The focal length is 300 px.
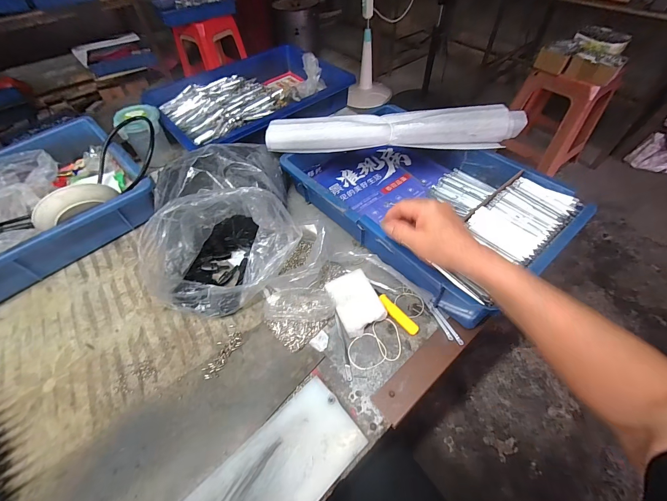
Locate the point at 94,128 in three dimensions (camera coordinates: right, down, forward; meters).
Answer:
(-0.464, -0.237, 0.576)

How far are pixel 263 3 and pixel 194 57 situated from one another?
0.561 metres

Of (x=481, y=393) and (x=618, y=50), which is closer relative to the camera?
(x=481, y=393)

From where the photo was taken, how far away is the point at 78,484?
0.315 metres

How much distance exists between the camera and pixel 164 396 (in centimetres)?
36.9

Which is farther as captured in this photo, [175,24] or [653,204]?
[175,24]

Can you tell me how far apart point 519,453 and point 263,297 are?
2.854ft

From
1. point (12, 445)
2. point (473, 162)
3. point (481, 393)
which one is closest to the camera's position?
point (12, 445)

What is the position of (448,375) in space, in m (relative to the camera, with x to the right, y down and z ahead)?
(0.357, 0.390, 0.924)

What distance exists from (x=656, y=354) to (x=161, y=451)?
1.574ft

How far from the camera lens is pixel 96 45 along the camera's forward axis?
180.6cm

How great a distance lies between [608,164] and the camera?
4.752 feet

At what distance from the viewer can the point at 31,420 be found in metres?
0.354

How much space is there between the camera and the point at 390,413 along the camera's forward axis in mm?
346

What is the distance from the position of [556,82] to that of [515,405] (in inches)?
48.72

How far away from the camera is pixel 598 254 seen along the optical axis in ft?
3.944

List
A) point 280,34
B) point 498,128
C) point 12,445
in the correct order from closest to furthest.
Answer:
point 12,445
point 498,128
point 280,34

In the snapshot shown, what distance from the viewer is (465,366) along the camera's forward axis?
96.0 centimetres

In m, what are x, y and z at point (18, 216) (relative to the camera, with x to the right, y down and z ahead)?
(-0.529, -0.056, 0.499)

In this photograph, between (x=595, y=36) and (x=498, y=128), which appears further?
(x=595, y=36)

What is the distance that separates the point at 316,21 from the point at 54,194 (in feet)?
6.829

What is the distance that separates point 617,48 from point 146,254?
5.488 feet

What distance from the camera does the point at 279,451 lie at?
32.2 centimetres
